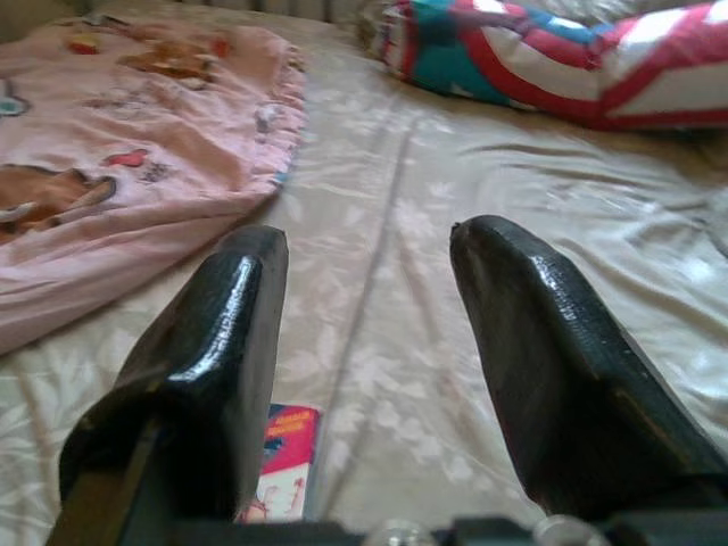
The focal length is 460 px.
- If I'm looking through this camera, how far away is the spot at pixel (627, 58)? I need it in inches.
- The distance from the camera to the spot at pixel (627, 58) is 33.6 inches.
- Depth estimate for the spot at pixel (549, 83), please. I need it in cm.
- Along the camera's viewing axis, the spot at pixel (549, 83) is 90.8 centimeters out.
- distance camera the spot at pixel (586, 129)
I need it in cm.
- From where the picture was taken, the spot at pixel (586, 129) is about 93.5 centimeters away.
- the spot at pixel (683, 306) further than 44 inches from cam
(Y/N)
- N
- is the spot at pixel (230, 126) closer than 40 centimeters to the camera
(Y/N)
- N
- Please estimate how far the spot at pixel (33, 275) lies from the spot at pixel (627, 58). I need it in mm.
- Taking depth into account, the spot at pixel (33, 275) and the spot at pixel (627, 58) are 1000 millimeters apart.
